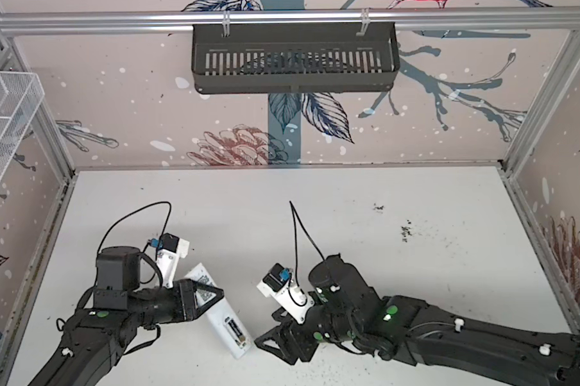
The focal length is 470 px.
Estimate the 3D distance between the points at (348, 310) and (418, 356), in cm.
10.5
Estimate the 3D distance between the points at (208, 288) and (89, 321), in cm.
22.7
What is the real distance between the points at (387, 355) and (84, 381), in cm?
37.4
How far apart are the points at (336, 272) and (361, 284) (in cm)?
4.2
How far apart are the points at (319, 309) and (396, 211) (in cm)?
51.1
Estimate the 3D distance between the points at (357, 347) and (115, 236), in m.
0.373
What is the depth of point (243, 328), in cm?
84.1
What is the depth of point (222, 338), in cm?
82.7
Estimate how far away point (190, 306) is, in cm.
76.3
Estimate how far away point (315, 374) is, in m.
0.887
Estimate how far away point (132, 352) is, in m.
0.703
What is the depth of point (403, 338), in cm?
58.5
